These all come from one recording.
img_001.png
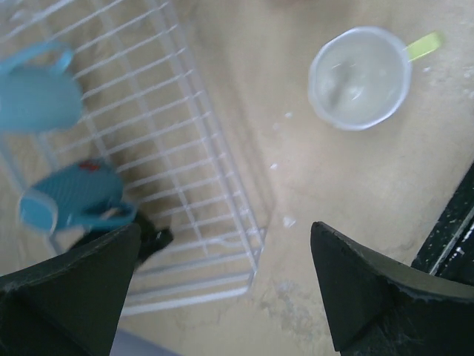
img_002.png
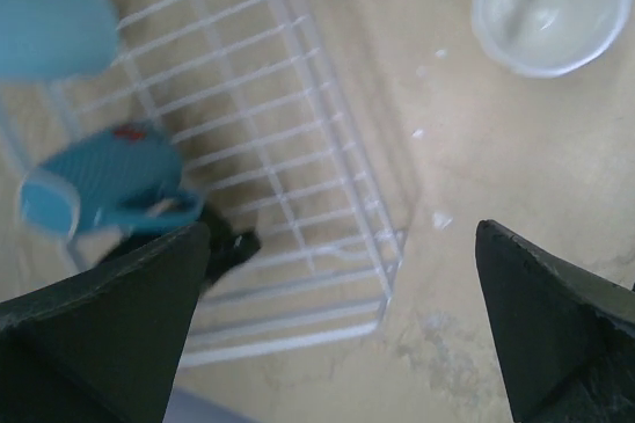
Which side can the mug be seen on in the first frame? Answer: left
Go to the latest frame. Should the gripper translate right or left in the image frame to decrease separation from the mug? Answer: left
